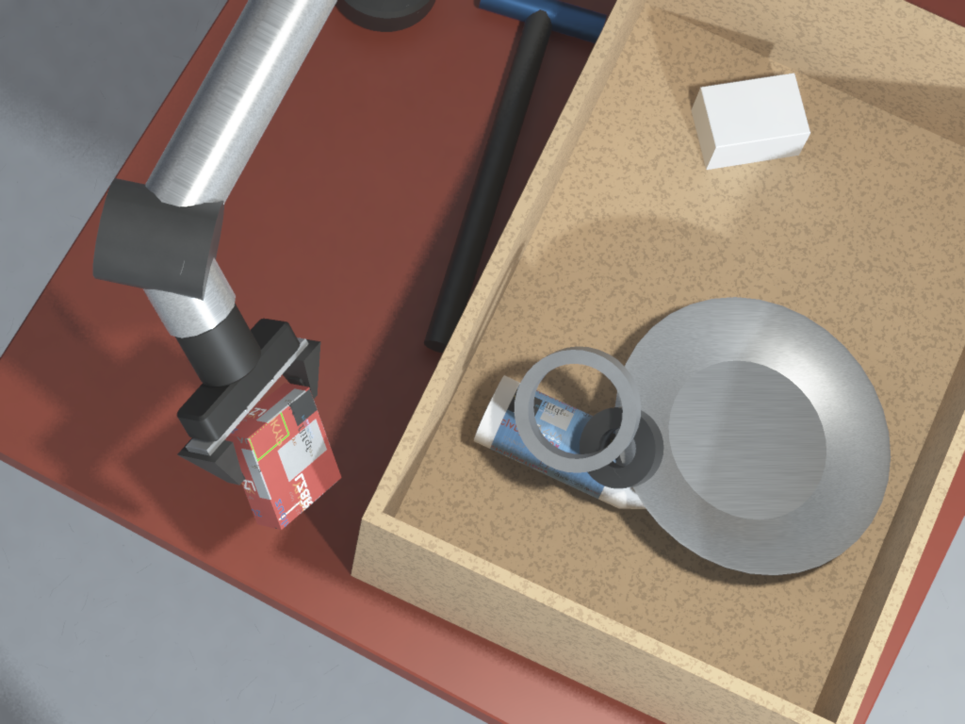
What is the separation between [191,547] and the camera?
7.135 ft

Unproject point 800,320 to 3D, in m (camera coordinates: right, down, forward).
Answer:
(0.268, -0.035, 2.245)

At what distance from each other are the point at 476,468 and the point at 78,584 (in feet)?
3.227

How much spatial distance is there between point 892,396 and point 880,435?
0.059 m

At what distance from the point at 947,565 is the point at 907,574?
3.797 ft

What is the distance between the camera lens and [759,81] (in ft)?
7.562

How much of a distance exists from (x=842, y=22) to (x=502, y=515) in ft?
1.667

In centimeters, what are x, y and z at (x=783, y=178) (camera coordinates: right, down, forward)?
(26.3, -16.0, 233.1)

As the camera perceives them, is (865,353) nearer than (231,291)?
No

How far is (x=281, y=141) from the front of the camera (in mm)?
2300

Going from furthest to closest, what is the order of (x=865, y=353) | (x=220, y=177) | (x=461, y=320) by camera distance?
(x=865, y=353) > (x=461, y=320) > (x=220, y=177)

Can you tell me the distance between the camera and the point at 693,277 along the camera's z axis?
2292 mm

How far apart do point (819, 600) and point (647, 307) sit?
0.949 feet

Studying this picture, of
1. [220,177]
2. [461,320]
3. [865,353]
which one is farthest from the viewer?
[865,353]

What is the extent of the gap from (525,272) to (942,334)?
1.195ft

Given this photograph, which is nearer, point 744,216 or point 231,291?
point 231,291

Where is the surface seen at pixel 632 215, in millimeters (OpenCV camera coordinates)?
(130, -127, 2306)

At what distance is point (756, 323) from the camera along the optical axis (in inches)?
88.08

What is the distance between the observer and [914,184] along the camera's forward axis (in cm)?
234.1

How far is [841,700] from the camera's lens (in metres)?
2.034

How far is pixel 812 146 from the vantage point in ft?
7.690

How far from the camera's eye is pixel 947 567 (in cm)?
317.7

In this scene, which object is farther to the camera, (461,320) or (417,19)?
(417,19)
